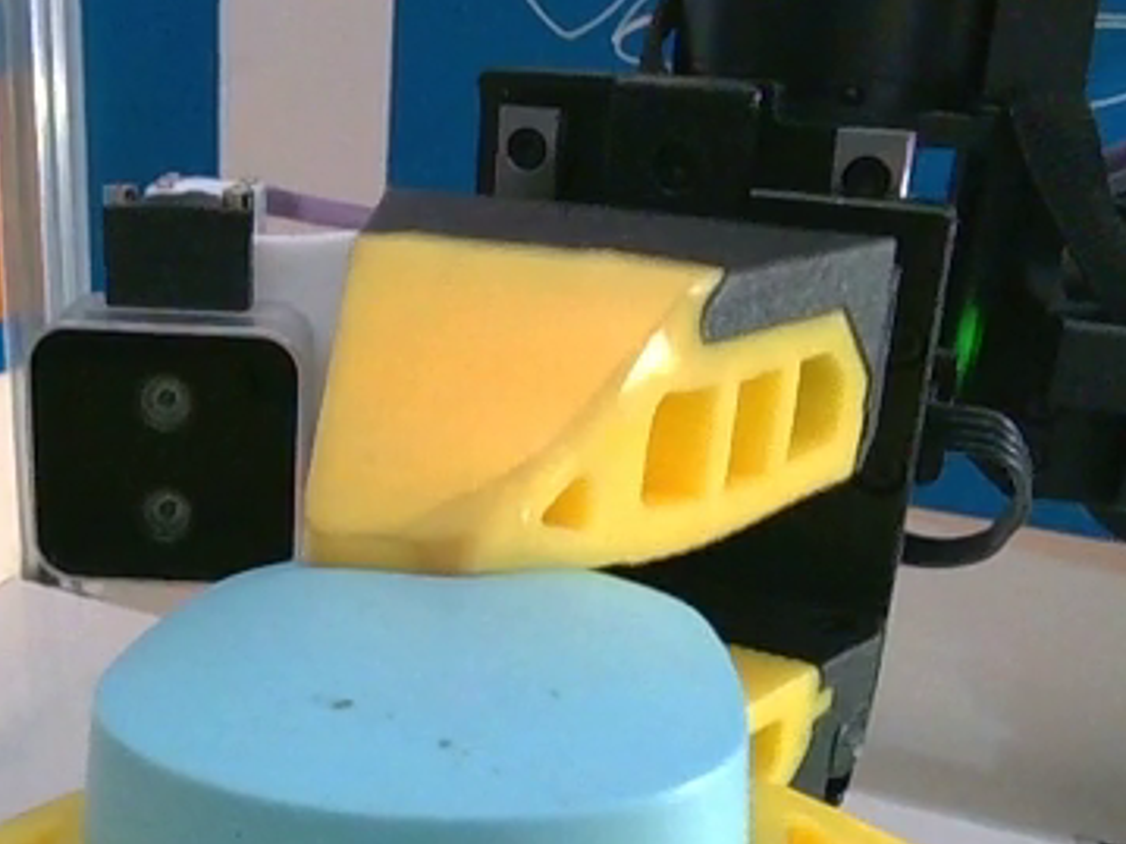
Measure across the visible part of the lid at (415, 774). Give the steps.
Real span ≈ 3.7 cm
Edges: (93, 768), (748, 782)
Span in the image = √((748 - 93)² + (782 - 768)²) = 655 px
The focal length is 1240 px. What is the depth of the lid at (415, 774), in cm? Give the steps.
Distance from the camera = focal length × real span / span in the image = 1240 × 3.7 / 655 = 7.0 cm
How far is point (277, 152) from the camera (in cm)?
73.4
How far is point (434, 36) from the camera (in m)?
0.678
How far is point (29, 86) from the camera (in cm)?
75.5
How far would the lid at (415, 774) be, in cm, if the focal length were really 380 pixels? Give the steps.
Distance from the camera = focal length × real span / span in the image = 380 × 3.7 / 655 = 2.1 cm
